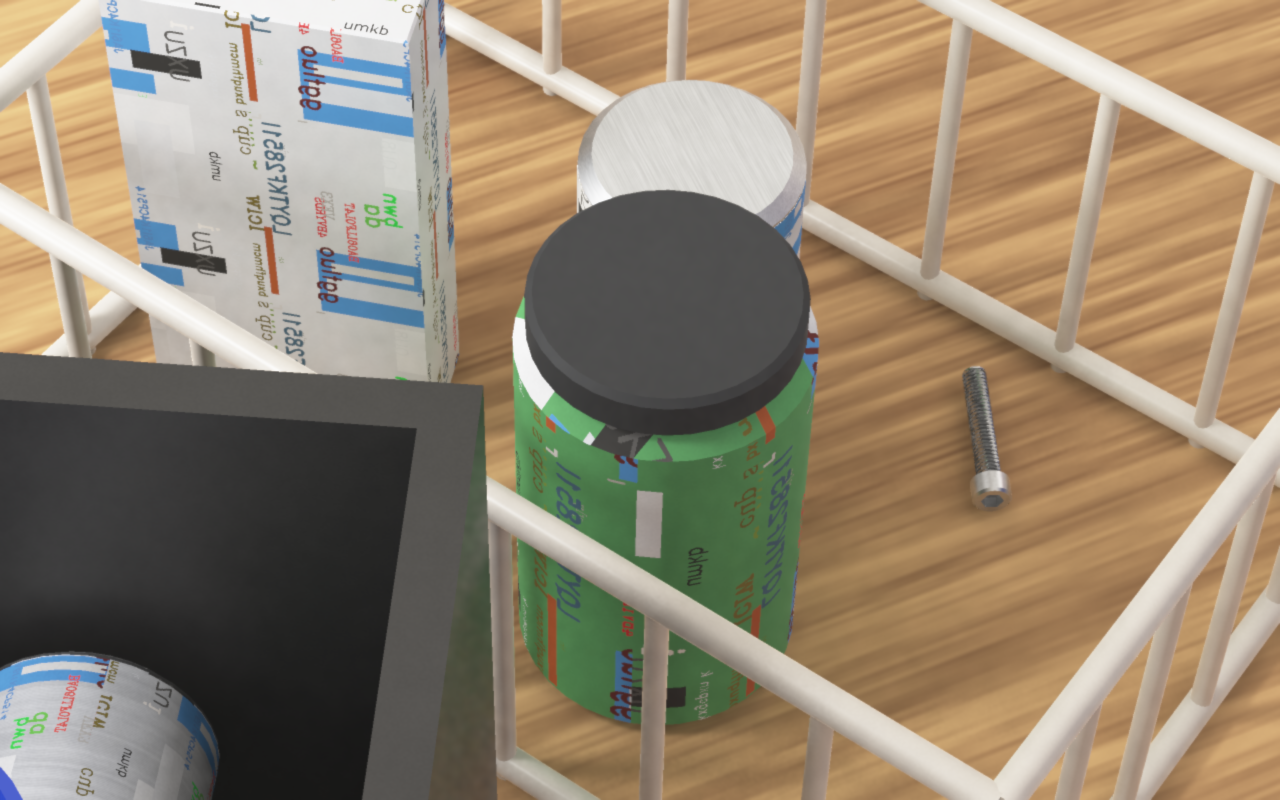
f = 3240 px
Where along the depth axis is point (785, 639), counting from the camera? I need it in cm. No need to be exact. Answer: I'd say 96 centimeters.
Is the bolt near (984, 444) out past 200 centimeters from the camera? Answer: no
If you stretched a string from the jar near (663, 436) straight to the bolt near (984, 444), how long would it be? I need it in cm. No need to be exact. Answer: I'd say 19 centimeters.
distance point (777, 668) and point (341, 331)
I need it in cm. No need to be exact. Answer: Best guess: 23 centimeters.
